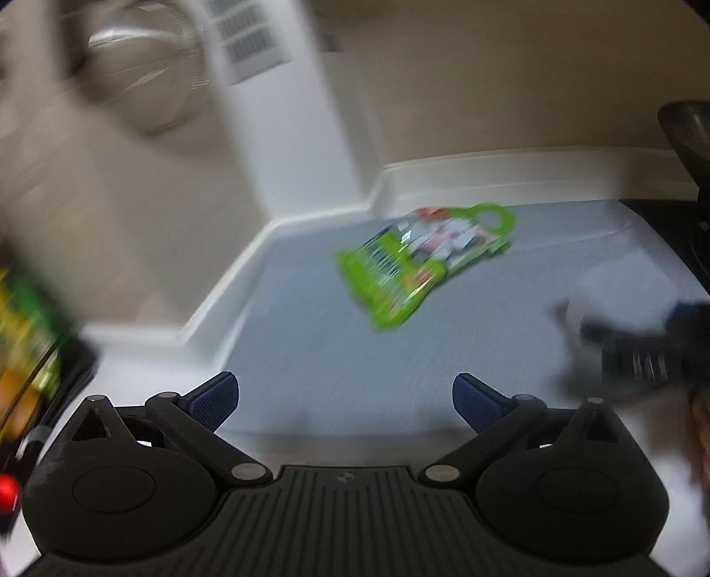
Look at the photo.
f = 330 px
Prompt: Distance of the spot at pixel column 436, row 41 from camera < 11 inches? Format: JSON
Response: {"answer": false}

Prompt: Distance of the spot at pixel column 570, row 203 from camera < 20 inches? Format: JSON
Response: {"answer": true}

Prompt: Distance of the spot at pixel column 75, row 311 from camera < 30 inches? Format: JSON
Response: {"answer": true}

